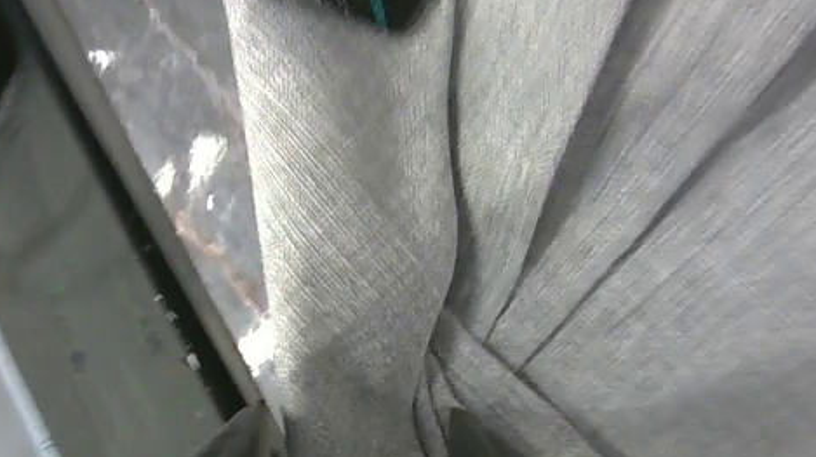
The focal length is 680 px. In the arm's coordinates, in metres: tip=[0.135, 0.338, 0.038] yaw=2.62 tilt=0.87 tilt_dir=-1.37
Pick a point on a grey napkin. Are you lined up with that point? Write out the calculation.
Grey napkin: pixel (604, 211)
Where the gripper would land, going straight down: (391, 408)
Offset right in the picture: about 0.039 m
Offset up in the picture: about 0.046 m
Picture right, in the arm's axes = (cos(yaw), sin(yaw)) = (cos(2.62), sin(2.62)) = (-0.867, 0.498)
Picture up, in the arm's axes = (-sin(yaw), cos(yaw)) = (-0.498, -0.867)
Move = offset right * picture right + offset up * picture up = 0.039 * (-0.867, 0.498) + 0.046 * (-0.498, -0.867) = (-0.057, -0.020) m
New position = tip + move = (0.135, 0.338) + (-0.057, -0.020) = (0.078, 0.318) m
Distance to move = sqrt((-0.057)^2 + (-0.020)^2) = 0.060 m
Lined up (within 0.02 m)? 0.060 >= 0.02, so no
